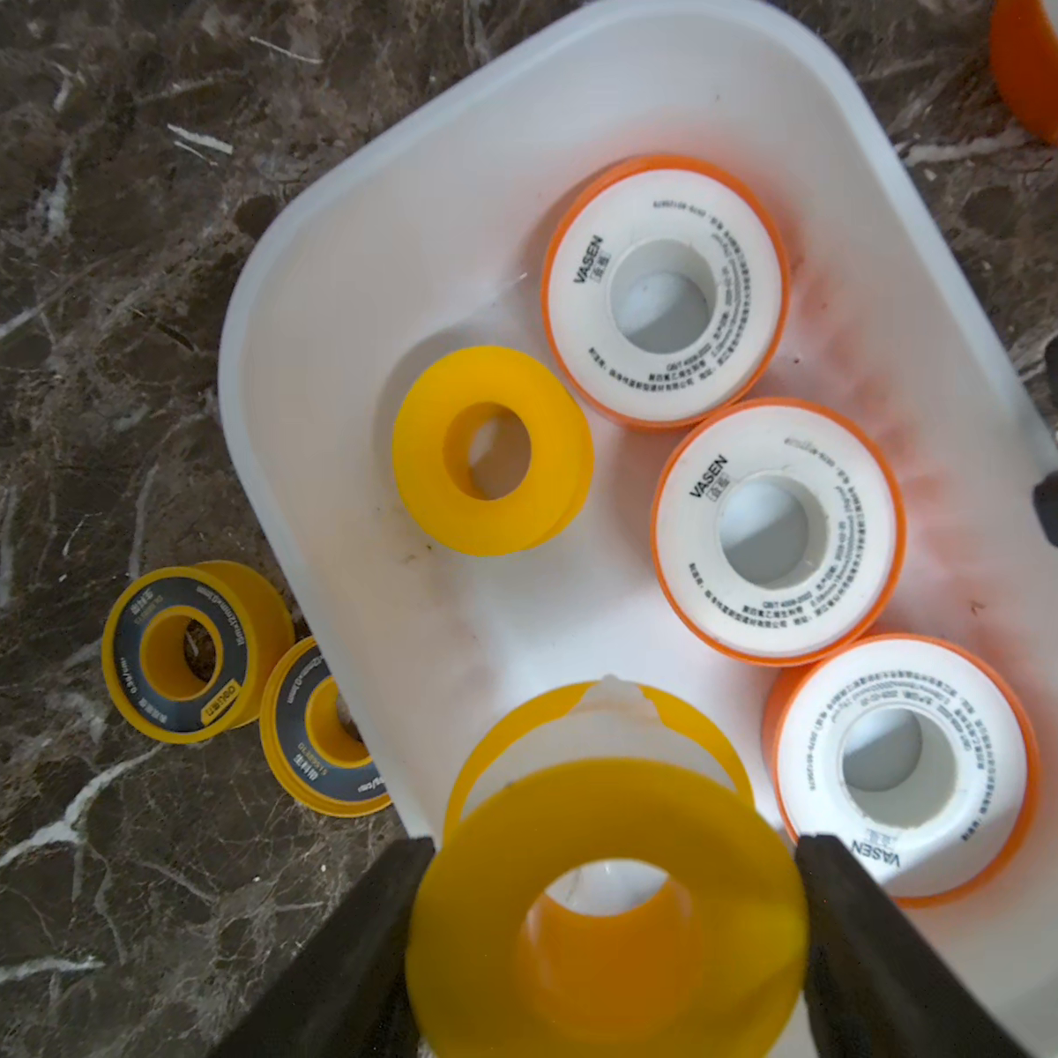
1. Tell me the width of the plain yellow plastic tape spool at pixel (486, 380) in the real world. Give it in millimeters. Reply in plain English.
The span of the plain yellow plastic tape spool at pixel (486, 380) from edge to edge is 57 millimeters.
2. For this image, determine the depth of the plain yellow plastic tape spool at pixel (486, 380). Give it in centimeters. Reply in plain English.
The distance between the lens and the plain yellow plastic tape spool at pixel (486, 380) is 17 centimeters.
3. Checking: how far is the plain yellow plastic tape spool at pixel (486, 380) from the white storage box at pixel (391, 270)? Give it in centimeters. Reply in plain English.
From the plain yellow plastic tape spool at pixel (486, 380) to the white storage box at pixel (391, 270) it is 4 centimeters.
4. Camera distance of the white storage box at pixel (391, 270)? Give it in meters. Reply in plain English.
The white storage box at pixel (391, 270) lies at roughly 0.17 meters from the camera.
